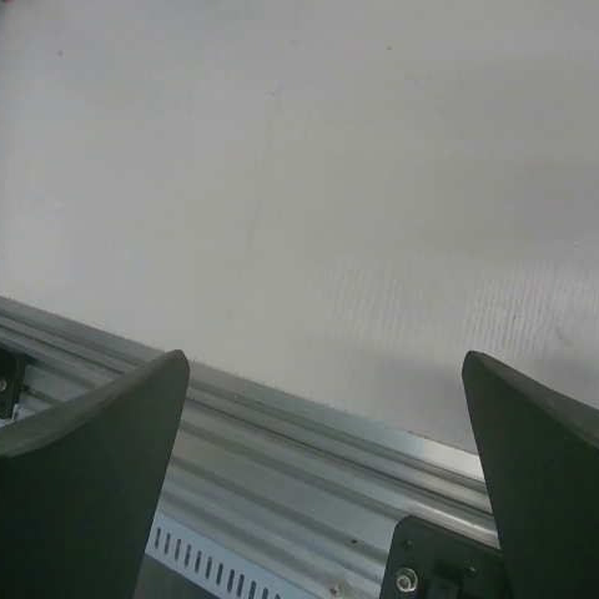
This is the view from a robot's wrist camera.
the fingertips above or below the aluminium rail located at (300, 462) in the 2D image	above
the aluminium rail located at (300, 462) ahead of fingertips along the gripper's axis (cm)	5.4
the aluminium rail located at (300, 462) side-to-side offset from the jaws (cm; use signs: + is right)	-1.7
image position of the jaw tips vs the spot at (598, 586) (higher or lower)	higher
